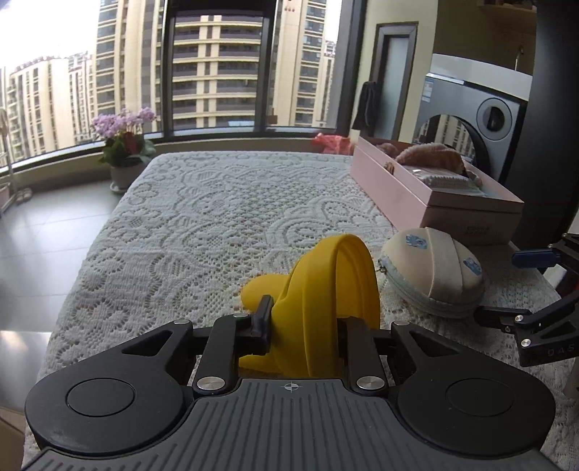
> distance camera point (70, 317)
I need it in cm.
15.4 cm
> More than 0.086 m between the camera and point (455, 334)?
Yes
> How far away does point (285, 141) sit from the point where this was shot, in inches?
76.4 in
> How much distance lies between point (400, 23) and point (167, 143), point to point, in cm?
179.5 cm
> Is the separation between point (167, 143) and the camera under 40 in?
No
